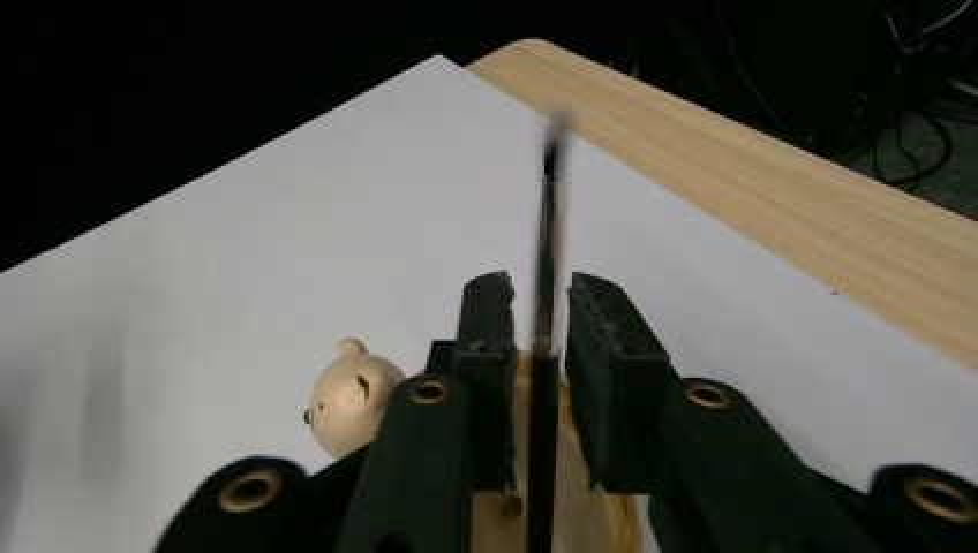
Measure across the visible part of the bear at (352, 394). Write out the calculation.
Physical span: about 2.4 cm
Opposite edges: (324, 450), (372, 356)
Apparent span = sqrt((372 - 324)^2 + (450 - 356)^2) = 106 px
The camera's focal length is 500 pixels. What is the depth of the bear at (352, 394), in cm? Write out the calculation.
Depth = focal length * physical span / apparent span = 500 * 2.4 / 106 = 11.3 cm
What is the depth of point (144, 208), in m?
0.427
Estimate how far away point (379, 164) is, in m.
0.382
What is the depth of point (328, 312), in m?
0.289
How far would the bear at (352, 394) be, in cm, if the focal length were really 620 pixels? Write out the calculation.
Depth = focal length * physical span / apparent span = 620 * 2.4 / 106 = 14.0 cm
